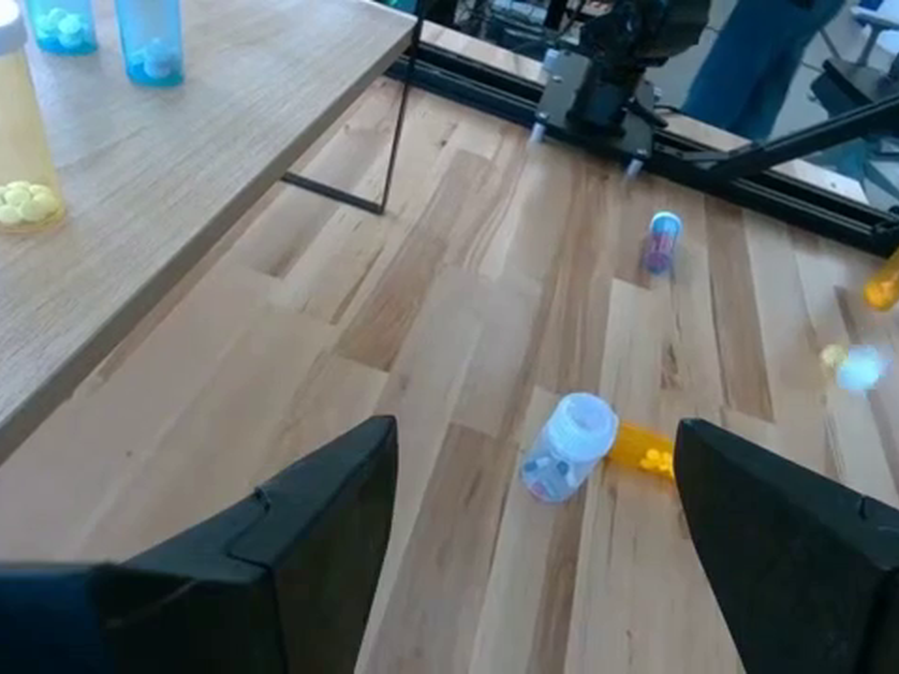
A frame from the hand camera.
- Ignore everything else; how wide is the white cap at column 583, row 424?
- 0.035 meters.
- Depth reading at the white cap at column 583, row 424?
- 0.309 meters.
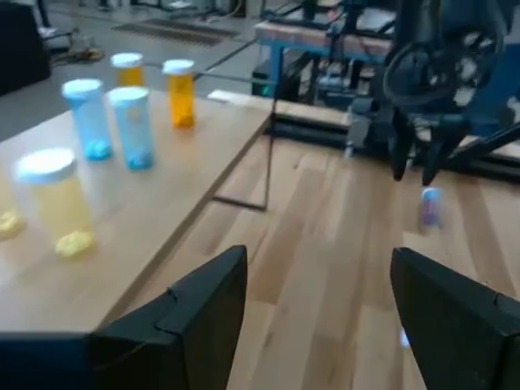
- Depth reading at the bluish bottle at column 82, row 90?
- 0.273 meters.
